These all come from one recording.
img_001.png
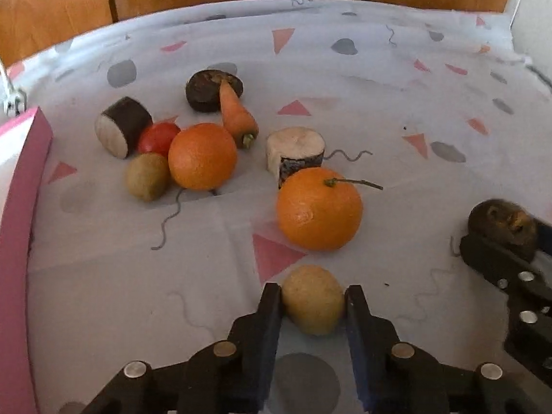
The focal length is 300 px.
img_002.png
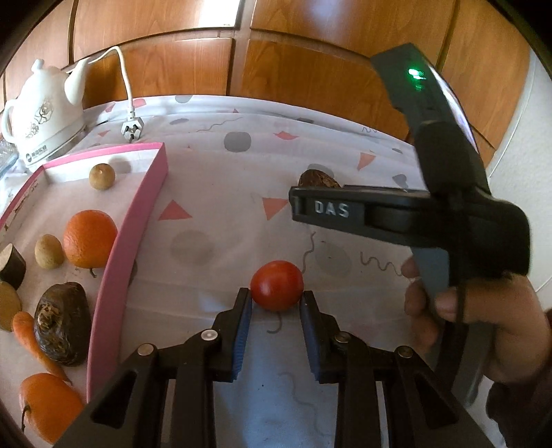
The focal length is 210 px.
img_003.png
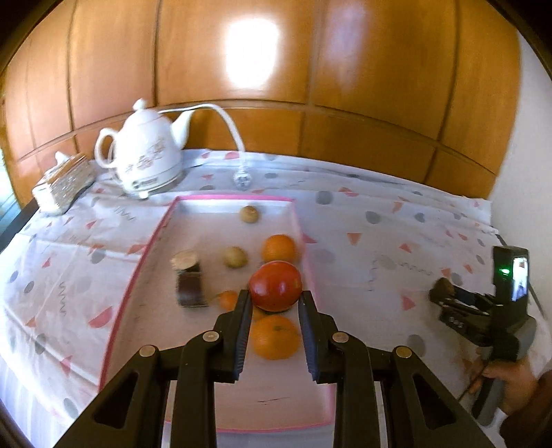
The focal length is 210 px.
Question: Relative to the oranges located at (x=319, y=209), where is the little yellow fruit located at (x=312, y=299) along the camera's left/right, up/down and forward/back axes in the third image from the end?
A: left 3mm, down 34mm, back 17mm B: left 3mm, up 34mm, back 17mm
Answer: A

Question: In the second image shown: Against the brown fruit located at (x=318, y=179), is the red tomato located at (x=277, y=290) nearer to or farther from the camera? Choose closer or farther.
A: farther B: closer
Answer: B

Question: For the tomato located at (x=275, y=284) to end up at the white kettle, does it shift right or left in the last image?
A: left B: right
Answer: A

